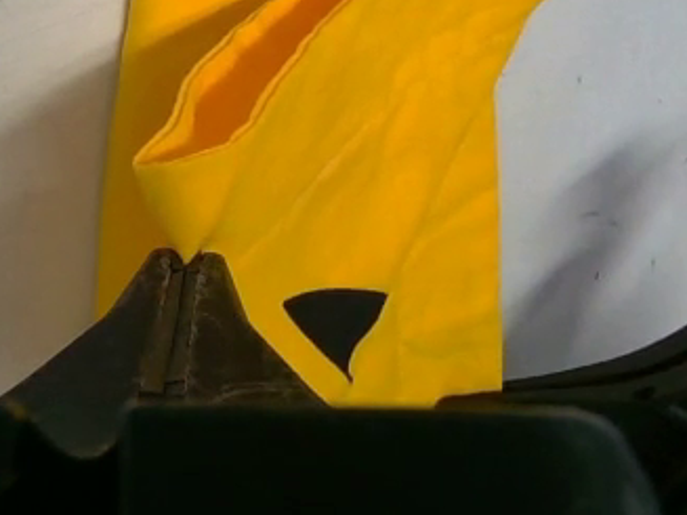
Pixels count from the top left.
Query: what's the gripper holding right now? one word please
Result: fabric
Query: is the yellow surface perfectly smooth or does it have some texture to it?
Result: it's not perfectly smooth, it has soft creases and wrinkles running across it.
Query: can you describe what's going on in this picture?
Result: a dark gripper is pinching a fold of bright yellow fabric that's lying on a pale surface. part of the fabric is lifted into an open loop, and there's a black wedge-shaped patch near the bottom. soft shadows fall on the surface on both sides.
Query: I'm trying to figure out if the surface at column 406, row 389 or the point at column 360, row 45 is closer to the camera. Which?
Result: the point at column 360, row 45
